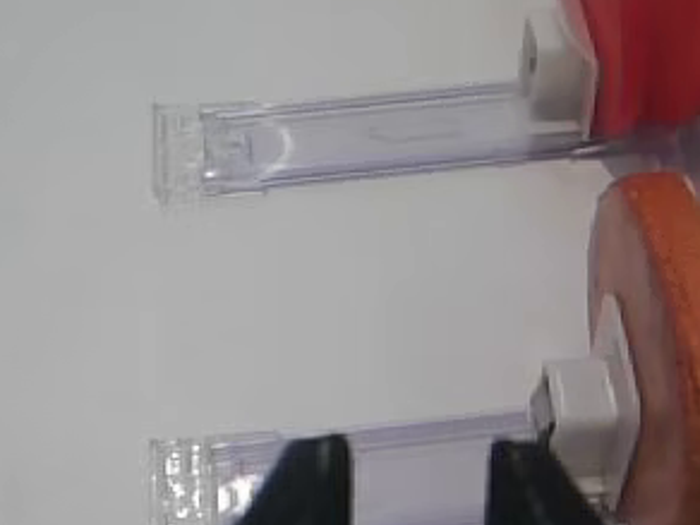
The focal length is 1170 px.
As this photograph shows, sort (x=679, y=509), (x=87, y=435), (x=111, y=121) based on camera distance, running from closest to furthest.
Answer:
(x=679, y=509) < (x=87, y=435) < (x=111, y=121)

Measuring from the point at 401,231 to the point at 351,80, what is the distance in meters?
0.065

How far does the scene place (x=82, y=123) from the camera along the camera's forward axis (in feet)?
1.284

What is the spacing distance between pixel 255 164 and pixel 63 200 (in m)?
0.061

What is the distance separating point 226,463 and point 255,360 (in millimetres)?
32

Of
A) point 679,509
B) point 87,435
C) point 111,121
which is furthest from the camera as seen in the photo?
point 111,121

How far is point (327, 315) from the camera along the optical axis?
1.150 ft

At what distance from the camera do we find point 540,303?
0.352m

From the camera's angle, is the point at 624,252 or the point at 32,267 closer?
the point at 624,252

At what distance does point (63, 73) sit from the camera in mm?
403

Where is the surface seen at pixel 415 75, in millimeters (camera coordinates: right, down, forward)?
(23, -65, 402)

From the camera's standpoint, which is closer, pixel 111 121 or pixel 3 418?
pixel 3 418

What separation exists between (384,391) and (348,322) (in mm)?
25

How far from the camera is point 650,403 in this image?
0.263m

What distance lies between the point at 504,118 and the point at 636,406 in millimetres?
141

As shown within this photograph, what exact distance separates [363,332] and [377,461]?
0.285 ft

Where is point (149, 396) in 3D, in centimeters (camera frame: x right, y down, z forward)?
(-5.6, 3.8, 33.7)

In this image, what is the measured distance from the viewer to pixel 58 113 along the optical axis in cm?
39.3

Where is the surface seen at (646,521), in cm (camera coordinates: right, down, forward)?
(6.9, 6.0, 27.3)

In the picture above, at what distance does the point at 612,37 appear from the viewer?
12.93 inches

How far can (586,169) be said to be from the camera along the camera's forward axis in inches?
14.74

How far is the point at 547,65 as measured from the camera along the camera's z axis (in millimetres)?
350
